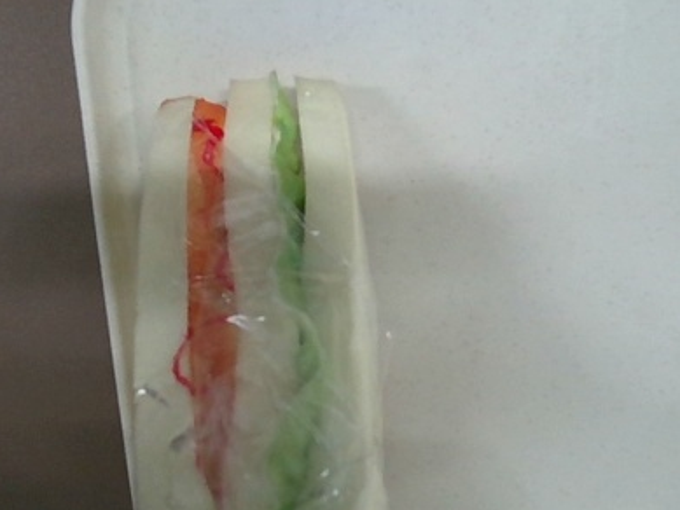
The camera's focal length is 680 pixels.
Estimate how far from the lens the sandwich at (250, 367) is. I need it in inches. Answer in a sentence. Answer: I'd say 4.5 in.
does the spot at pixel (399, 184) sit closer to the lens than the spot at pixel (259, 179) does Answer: no
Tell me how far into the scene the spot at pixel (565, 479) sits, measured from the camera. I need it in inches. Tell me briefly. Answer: Approximately 8.1 in.
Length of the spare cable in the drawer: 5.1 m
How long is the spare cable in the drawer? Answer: 5.1 m
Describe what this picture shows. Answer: A sandwich with orange-red and green fillings between slices of white bread, wrapped in clear plastic, lies on a pale, speckled surface.
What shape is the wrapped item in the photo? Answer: It is long and narrow, with straight layers running side by side.
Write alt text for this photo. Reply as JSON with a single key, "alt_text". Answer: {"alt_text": "A layered sandwich in clear plastic wrap on a pale surface"}
